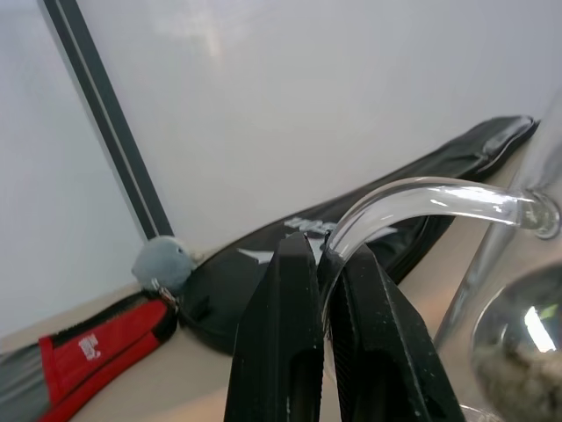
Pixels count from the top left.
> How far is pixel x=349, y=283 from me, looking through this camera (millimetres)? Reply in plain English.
70 mm, roughly.
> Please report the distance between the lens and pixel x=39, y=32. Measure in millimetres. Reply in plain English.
About 593 mm from the camera.
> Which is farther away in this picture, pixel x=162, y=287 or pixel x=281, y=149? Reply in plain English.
Pixel x=281, y=149 is the more distant one.
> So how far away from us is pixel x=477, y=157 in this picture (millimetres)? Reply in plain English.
About 462 mm from the camera.
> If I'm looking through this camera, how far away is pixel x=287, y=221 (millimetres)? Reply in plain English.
About 479 mm.
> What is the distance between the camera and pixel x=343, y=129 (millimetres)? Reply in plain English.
786 mm or so.
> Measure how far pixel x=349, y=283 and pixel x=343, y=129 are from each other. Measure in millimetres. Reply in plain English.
My estimate is 754 mm.
